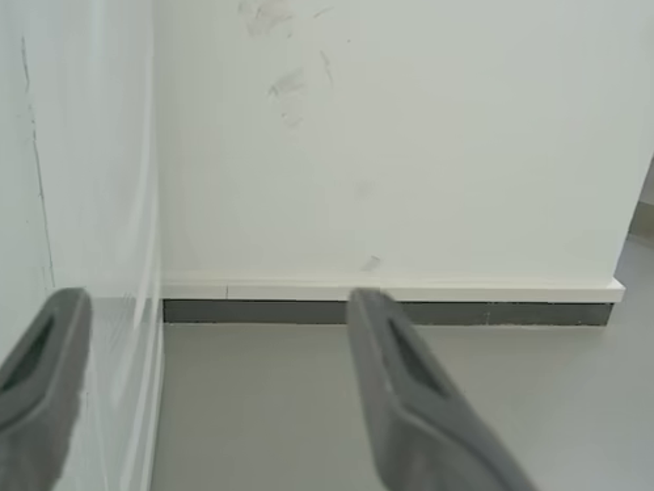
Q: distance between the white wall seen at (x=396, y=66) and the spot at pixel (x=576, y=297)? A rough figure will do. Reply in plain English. The distance from the white wall seen at (x=396, y=66) to the spot at pixel (x=576, y=297) is 46 cm.
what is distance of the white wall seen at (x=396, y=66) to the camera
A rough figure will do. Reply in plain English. The distance between the lens and the white wall seen at (x=396, y=66) is 86 cm.
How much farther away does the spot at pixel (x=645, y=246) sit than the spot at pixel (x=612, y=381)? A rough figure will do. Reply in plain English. From the viewpoint, the spot at pixel (x=645, y=246) is farther than the spot at pixel (x=612, y=381) by approximately 38 cm.
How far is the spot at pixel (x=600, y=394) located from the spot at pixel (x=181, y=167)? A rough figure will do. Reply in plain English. The spot at pixel (x=181, y=167) lies at a distance from the spot at pixel (x=600, y=394) of about 65 cm.
